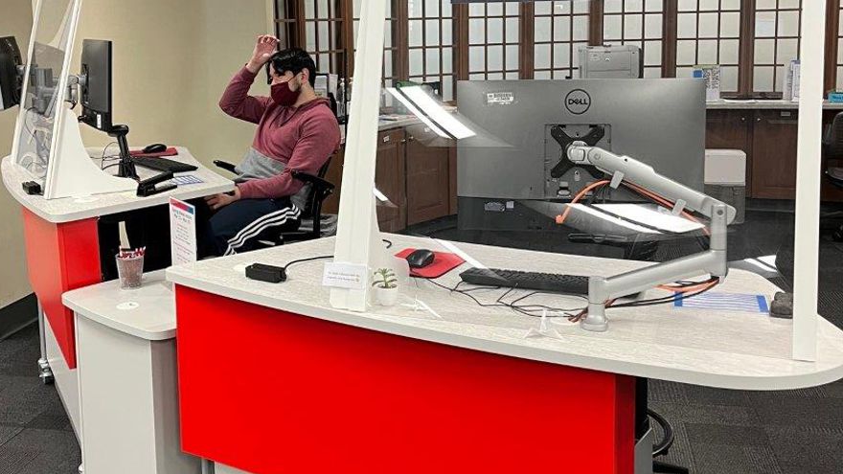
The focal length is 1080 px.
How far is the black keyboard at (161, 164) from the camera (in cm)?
427.3
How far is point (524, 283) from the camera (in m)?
2.271
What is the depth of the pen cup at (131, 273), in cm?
318.8
